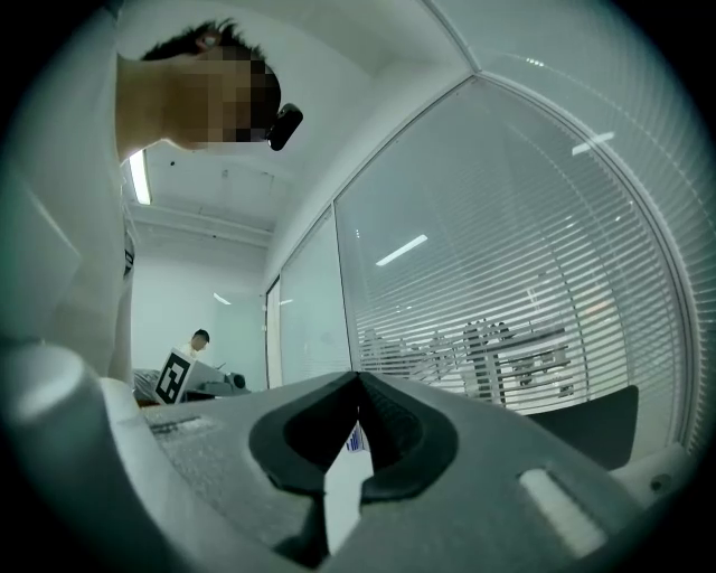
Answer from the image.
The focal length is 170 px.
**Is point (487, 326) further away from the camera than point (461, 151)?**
No

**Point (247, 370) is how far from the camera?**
It's 1.915 metres away.

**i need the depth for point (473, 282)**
0.470 metres or so.

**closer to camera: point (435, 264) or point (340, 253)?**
Point (435, 264).

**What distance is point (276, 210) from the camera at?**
Around 2.279 metres.

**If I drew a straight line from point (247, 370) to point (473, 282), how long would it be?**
About 2.650 metres.

